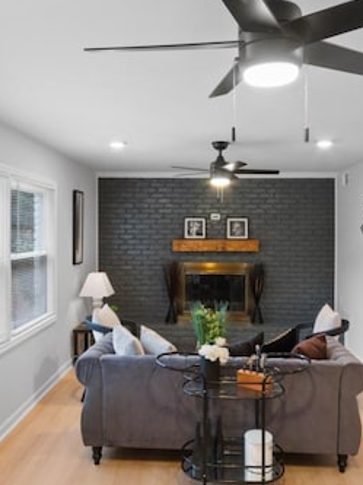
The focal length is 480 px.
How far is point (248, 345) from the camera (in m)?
3.592
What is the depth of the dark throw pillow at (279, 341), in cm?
396.4
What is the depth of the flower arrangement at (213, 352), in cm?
289.6
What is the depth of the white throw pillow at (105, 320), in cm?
471.1
